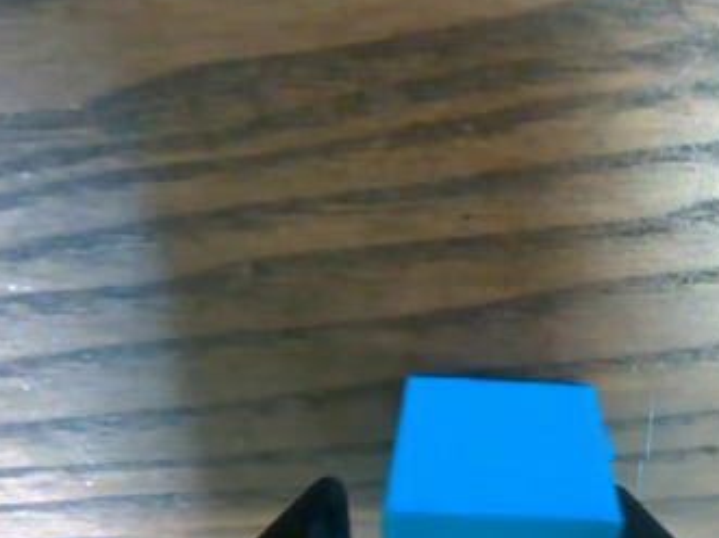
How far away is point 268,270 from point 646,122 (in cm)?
5.0

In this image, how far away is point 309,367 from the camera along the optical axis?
9.9 centimetres

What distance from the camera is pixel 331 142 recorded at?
0.282 feet

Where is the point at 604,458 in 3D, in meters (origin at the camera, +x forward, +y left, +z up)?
(0.081, -0.030, -0.023)

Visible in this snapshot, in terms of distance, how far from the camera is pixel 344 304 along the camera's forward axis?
94 mm

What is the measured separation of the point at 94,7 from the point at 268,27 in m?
0.019

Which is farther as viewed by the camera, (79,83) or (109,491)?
(109,491)

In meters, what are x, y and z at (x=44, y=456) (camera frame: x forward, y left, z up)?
(0.113, 0.046, -0.028)

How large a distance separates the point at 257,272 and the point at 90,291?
0.075ft

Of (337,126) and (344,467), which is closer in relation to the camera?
(337,126)

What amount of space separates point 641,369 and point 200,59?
0.067 meters

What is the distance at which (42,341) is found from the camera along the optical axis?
0.104 metres

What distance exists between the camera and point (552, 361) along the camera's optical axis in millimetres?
93

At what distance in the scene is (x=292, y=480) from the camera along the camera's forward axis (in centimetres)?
10.8

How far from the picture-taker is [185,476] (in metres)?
0.110

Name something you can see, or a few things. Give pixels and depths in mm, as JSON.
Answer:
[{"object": "blue cube", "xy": [502, 517], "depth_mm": 75}]

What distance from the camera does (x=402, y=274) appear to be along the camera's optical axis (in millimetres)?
91
